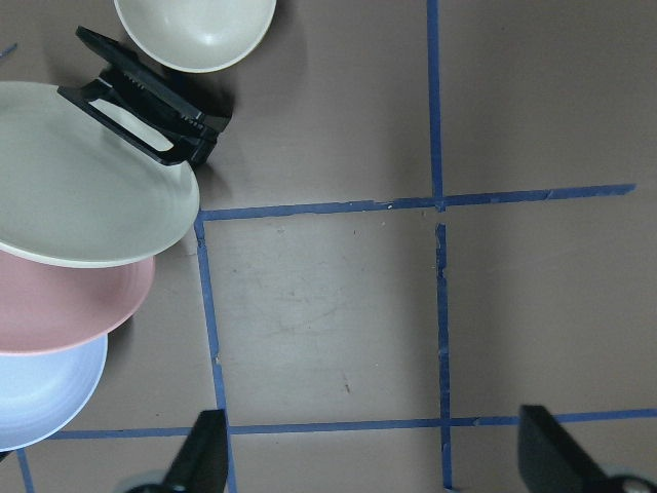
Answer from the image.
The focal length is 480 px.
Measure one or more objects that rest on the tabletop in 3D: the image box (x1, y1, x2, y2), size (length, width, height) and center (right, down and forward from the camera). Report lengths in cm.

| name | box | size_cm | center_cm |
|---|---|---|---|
| black plastic stand | [57, 27, 230, 166] | [13.5, 7.2, 7.1] | [-16.6, -12.5, 42.9] |

